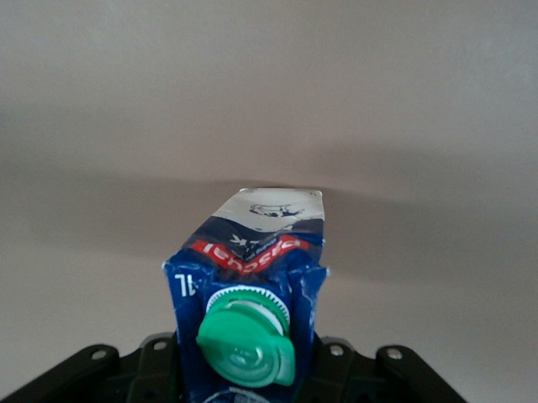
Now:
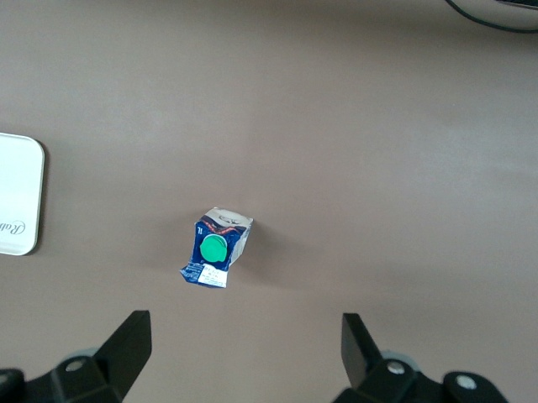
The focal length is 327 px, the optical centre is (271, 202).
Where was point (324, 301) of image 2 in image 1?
[418, 316]
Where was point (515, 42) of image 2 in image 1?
out of view
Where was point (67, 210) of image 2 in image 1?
out of view
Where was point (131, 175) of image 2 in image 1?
[77, 119]
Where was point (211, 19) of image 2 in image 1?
out of view
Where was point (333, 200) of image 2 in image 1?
[458, 156]
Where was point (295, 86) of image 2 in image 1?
out of view
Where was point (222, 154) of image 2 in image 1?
[247, 71]
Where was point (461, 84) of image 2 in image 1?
out of view
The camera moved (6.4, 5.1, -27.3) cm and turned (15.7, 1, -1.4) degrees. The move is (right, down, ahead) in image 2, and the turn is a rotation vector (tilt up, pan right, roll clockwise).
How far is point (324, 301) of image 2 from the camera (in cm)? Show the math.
Same point in image 1: (418, 316)
Lens distortion: small
Corrected for the turn = (418, 316) rotated by (-15.7, -1, 1.4) degrees = (429, 433)
Shift in y = 433 - 301 = 132 px
Pixels from centre = 433 - 202 = 231 px
Depth = (focal length * move down - pixels from centre * move ahead) / shift = (327 * 5.1 - 231 * (-27.3)) / 132 = (1667.7 - (-6306.3)) / 132 = 7974 / 132 = 60.4 cm
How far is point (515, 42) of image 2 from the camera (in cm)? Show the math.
Same point in image 1: out of view, so can't triangulate
Depth ≈ 56.2 cm
